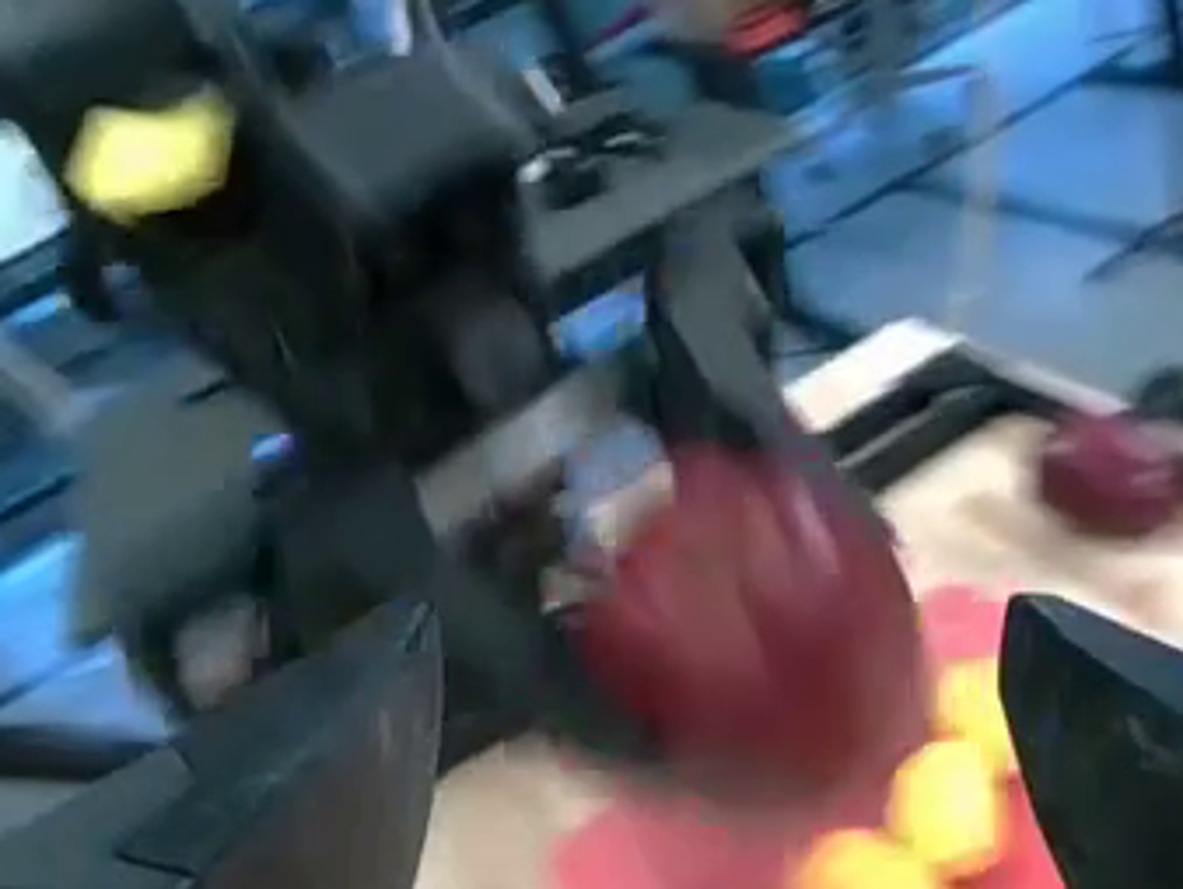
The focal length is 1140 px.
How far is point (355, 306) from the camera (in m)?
0.243
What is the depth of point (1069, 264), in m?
2.705
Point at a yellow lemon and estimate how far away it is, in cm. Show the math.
Pixel: (946, 796)
Endpoints: (945, 743), (945, 876)
Size in the image = 876 - 743 = 133 px
Actual size ≈ 5.9 cm
Depth = focal length × actual size / size in the image = 1140 × 5.9 / 133 = 50.6 cm
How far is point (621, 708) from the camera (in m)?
0.213
